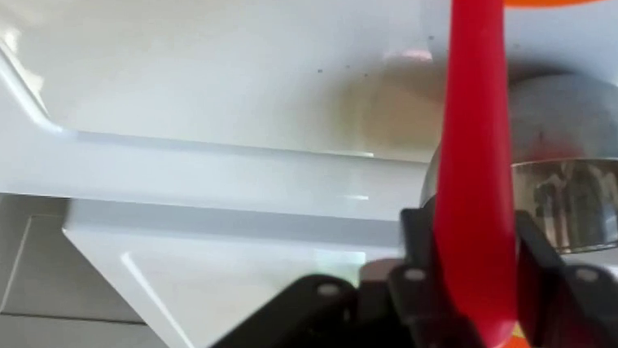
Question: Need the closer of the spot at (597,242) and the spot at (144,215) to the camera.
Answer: The spot at (597,242).

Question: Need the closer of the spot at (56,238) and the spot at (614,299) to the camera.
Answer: The spot at (614,299).

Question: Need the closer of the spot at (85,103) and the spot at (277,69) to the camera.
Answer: The spot at (277,69).

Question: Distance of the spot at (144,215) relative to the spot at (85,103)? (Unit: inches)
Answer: 7.7 inches.

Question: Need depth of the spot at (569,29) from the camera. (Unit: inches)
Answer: 9.5 inches.

